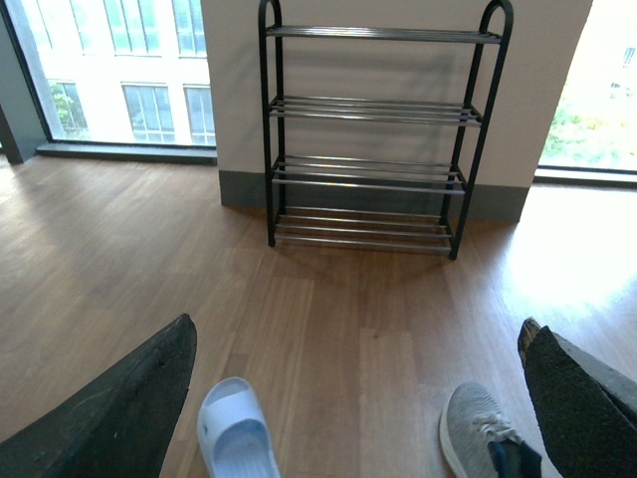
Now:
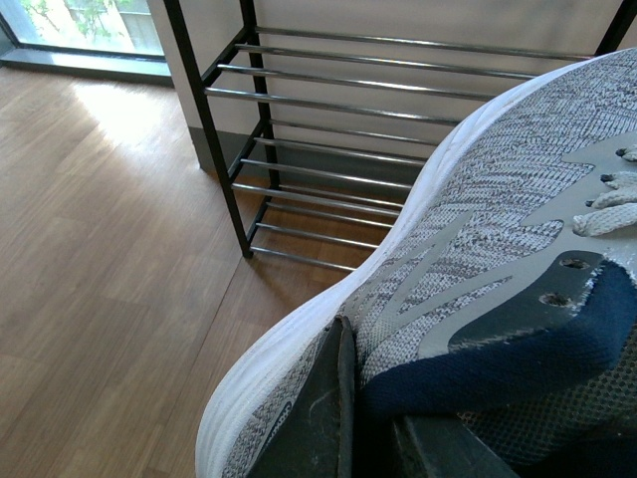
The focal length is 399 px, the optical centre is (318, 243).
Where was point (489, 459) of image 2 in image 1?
on the gripper
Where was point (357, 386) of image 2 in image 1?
on the gripper
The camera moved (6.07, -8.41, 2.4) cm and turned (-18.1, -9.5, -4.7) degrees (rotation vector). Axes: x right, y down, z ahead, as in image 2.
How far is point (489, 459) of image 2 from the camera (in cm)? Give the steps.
Match in image 1: it moves with the camera, so can't triangulate
Depth ≈ 5.7 cm
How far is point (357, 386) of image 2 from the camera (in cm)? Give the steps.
Match in image 1: it moves with the camera, so can't triangulate
Depth ≈ 7.1 cm
